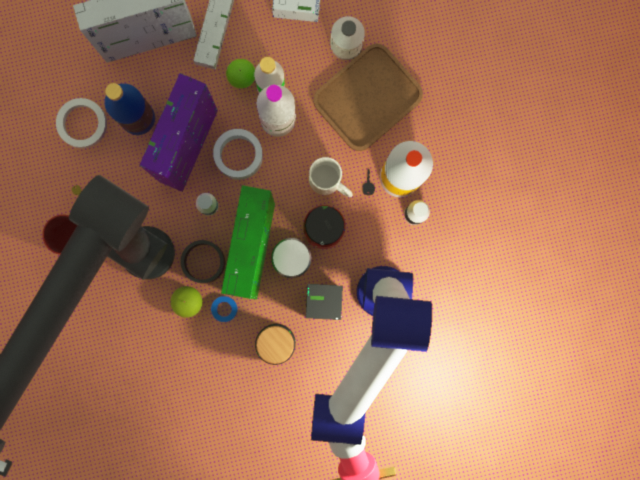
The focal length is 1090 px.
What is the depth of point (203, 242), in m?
2.305
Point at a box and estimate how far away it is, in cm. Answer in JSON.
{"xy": [180, 133], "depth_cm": 207.4}
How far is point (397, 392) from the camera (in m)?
2.340
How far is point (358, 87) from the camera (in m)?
2.374
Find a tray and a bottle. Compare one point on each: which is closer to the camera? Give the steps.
Tray: pixel (368, 97), depth ≈ 237.3 cm
Bottle: pixel (276, 110), depth ≈ 214.4 cm
Compare the depths: 214.4 < 237.3
Answer: bottle
